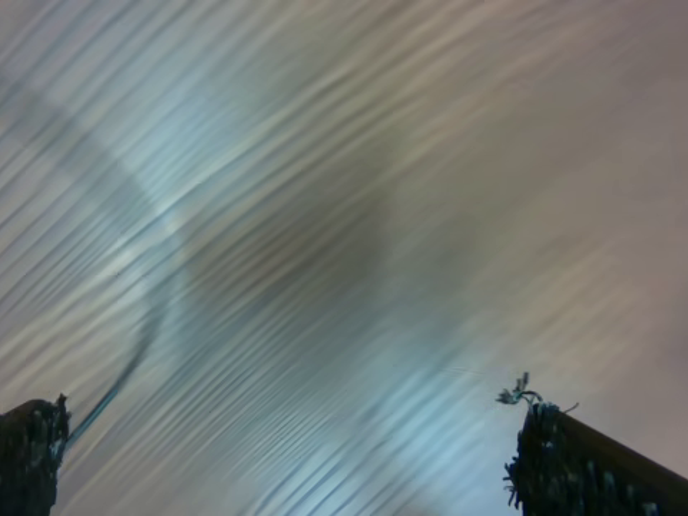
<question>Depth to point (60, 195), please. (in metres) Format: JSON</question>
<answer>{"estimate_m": 0.228}</answer>
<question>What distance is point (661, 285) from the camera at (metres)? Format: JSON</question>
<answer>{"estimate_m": 0.305}</answer>
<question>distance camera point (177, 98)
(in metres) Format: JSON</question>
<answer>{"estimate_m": 0.233}</answer>
